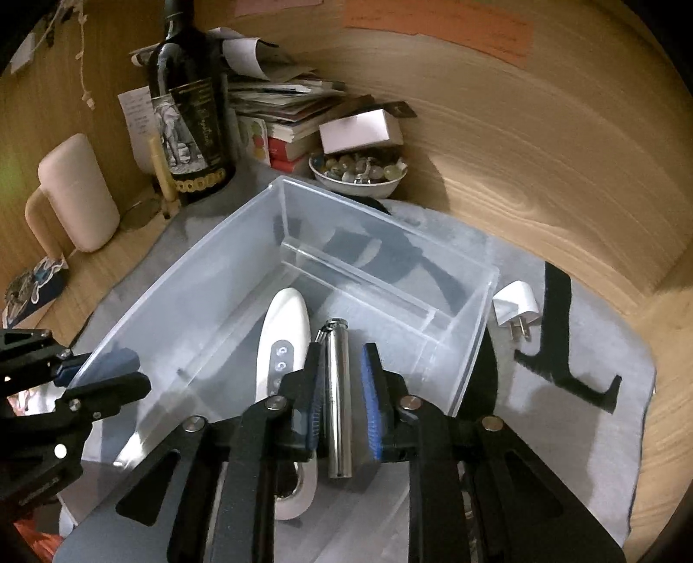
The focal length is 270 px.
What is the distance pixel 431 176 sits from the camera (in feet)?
0.98

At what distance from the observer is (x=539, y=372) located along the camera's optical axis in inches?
6.94

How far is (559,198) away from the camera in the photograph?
22.2 centimetres

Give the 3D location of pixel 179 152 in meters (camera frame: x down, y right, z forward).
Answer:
(-0.127, -0.151, 0.194)

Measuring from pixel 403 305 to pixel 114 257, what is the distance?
33.1cm

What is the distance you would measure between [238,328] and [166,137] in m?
0.19

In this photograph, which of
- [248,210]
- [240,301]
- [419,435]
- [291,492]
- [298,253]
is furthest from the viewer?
[298,253]

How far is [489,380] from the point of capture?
17.4cm

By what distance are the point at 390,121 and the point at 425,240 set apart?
159 millimetres

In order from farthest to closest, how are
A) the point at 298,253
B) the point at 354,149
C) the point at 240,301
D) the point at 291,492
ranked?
the point at 354,149
the point at 298,253
the point at 240,301
the point at 291,492

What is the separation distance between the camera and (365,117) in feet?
0.72

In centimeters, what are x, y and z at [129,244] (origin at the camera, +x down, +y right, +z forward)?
(-5.4, -26.3, 25.4)

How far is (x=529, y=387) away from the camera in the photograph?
0.17m

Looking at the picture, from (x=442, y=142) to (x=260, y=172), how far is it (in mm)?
212

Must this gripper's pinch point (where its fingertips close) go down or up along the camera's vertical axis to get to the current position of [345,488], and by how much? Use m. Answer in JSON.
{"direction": "down", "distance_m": 0.085}

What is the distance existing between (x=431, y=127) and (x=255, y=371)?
30.4 centimetres

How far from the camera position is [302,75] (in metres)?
0.24

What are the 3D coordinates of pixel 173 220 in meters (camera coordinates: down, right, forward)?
(-0.069, -0.171, 0.230)

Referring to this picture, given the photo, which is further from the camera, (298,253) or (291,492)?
(298,253)

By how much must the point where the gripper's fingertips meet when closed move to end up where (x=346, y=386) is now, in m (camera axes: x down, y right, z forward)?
(0.024, 0.003, 0.027)

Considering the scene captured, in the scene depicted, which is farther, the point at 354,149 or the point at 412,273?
the point at 354,149

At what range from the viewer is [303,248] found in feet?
0.72

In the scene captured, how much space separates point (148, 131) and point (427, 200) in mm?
397

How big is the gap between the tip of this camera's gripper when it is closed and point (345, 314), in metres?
0.07

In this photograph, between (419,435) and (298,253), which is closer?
(419,435)

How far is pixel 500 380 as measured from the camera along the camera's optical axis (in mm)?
174

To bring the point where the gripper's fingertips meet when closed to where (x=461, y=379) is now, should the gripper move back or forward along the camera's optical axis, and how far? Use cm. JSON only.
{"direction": "back", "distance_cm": 2.2}
